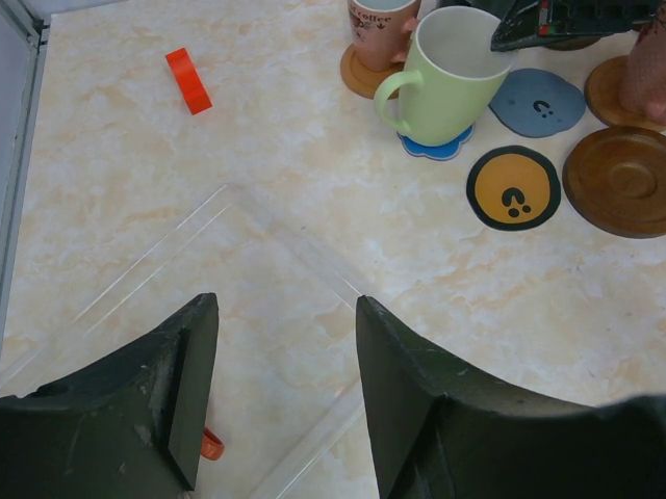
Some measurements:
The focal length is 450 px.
Question: To move the blue coaster near (537, 104) off the picture by the shortest route, should it be slid right or left?
Answer: right

Question: If the arm jogs its gripper a bit to the left in the camera image, does that move it toward or away from the pale green cup?
Answer: away from

Question: Which half of the picture would contain the pale green cup, left or right, after a flip that keeps the top and bottom edges where they are?
Answer: left

Question: Someone directly behind the camera, looking where it looks, wants to face the blue coaster near (537, 104). Should they turn left or right?
Answer: right

